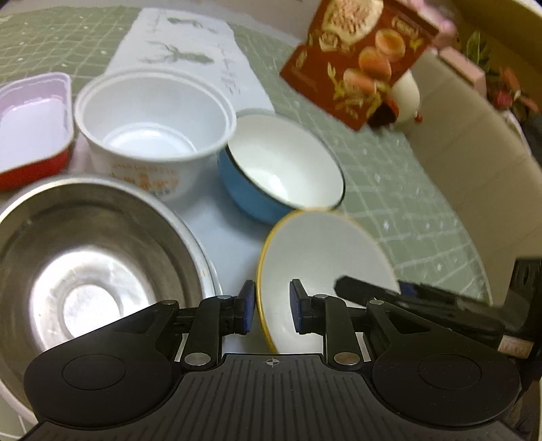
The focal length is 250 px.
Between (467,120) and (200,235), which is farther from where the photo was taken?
(467,120)

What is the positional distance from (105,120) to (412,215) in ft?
1.679

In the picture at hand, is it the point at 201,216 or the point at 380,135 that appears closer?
the point at 201,216

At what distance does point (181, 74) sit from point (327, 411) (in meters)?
0.287

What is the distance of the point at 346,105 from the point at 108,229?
0.534m

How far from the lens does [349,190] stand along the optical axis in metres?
0.370

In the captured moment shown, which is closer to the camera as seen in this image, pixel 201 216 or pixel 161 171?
pixel 161 171

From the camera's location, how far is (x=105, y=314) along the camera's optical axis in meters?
0.143

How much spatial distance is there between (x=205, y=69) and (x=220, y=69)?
3.5 centimetres

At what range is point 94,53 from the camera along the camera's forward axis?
0.288 metres

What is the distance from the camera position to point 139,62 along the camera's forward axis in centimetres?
32.7

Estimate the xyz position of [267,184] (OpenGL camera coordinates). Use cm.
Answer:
(-0.6, 4.7, -29.5)

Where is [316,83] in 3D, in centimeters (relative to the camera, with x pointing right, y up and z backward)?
(9.9, 31.8, -50.3)

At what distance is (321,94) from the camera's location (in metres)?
0.512

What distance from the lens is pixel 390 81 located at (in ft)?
1.515

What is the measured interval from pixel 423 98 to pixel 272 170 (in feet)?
2.313

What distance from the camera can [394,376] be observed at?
4.9 centimetres

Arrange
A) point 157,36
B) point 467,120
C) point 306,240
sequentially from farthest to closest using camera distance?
point 467,120
point 157,36
point 306,240

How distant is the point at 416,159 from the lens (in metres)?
0.683

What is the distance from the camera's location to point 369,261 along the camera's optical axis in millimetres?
210

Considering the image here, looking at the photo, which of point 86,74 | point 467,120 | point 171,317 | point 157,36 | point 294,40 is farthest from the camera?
point 294,40

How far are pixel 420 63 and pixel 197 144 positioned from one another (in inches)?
34.29

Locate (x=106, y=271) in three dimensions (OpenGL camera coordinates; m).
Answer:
(-0.124, -0.035, -0.157)
